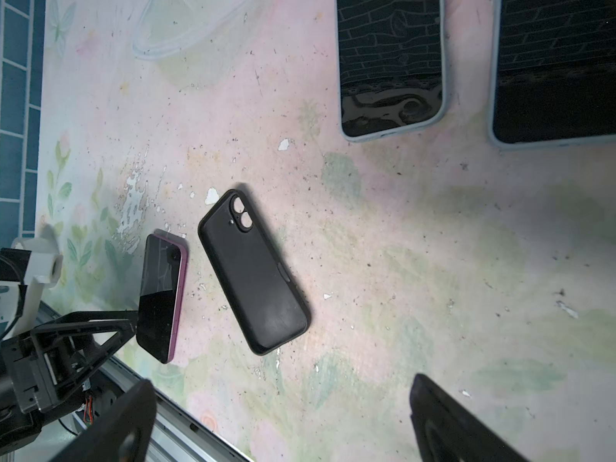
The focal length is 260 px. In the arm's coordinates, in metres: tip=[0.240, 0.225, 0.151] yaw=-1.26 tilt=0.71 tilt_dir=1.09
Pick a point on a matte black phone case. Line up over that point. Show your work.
Matte black phone case: pixel (270, 310)
Where the gripper would land: (363, 309)
Error right in the image ≈ -0.088 m
Error up in the image ≈ -0.010 m
Image right, in the arm's axes = (cos(yaw), sin(yaw)) = (cos(-1.26), sin(-1.26)) = (0.306, -0.952)
Image up, in the arm's axes = (-sin(yaw), cos(yaw)) = (0.952, 0.306)
Move = error right * image right + error up * image up = -0.088 * (0.306, -0.952) + (-0.010) * (0.952, 0.306) = (-0.036, 0.081) m
Goal = tip + move = (0.240, 0.225) + (-0.036, 0.081) = (0.204, 0.306) m
Length of the move = sqrt((-0.036)^2 + 0.081^2) = 0.089 m
Already lined up (within 0.02 m)? 0.089 >= 0.02, so no
